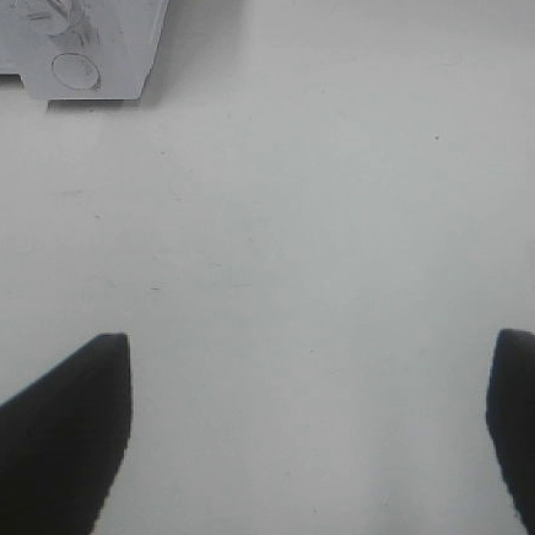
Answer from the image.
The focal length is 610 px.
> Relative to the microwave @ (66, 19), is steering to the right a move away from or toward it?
away from
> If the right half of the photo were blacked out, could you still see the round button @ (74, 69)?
yes
